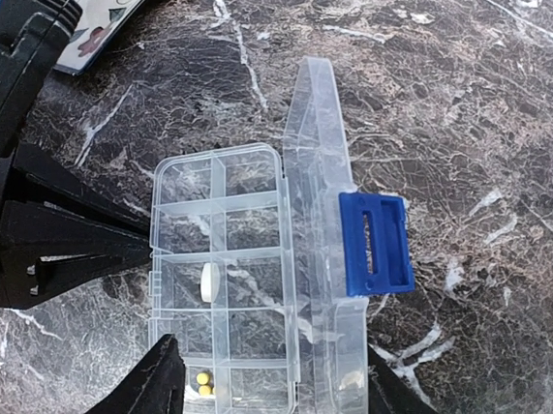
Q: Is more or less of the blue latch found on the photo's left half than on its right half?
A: Less
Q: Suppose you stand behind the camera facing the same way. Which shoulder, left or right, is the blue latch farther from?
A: Left
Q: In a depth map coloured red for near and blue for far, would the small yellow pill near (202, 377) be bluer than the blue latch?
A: Yes
